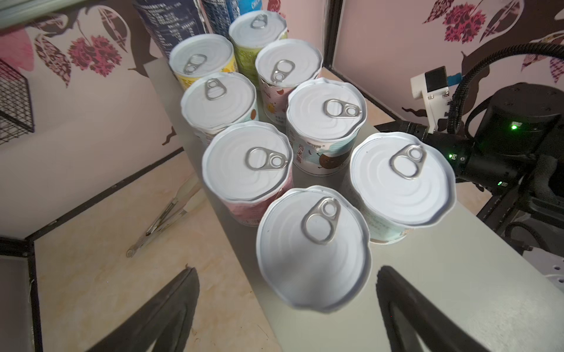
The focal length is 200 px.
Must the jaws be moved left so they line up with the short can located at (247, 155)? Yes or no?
Yes
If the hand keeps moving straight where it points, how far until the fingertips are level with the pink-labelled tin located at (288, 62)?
7.1 inches in the pointing direction.
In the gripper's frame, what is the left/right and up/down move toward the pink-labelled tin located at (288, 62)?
It's 0.3 inches right and 3.4 inches up.
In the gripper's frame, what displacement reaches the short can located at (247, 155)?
Go 1.1 inches left, 0.9 inches up and 3.4 inches forward.
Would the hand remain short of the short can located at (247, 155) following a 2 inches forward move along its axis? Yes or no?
Yes
